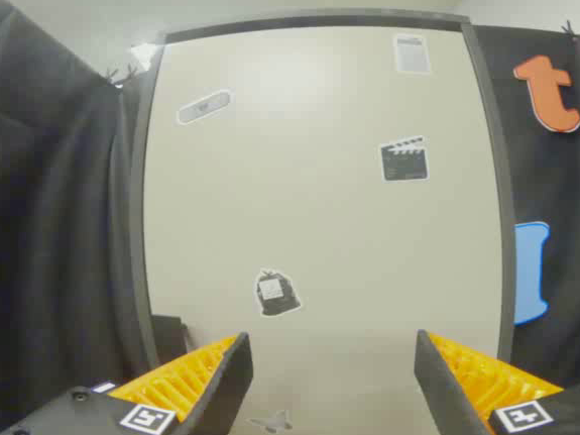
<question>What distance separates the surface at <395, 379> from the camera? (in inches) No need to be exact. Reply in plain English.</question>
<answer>The surface at <395, 379> has a depth from the camera of 11 in.</answer>
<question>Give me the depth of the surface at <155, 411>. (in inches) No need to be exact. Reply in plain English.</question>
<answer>The surface at <155, 411> has a depth from the camera of 3 in.</answer>
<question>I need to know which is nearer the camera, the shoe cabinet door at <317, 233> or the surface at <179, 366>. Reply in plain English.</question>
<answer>Between the surface at <179, 366> and the shoe cabinet door at <317, 233>, the nearer to the camera turns out to be the surface at <179, 366>.</answer>
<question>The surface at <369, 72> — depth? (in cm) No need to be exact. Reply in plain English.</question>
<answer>The camera sees the surface at <369, 72> at a depth of 30 cm.</answer>
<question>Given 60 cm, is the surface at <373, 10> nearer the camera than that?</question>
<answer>yes</answer>
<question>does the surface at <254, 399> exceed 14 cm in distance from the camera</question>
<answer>yes</answer>
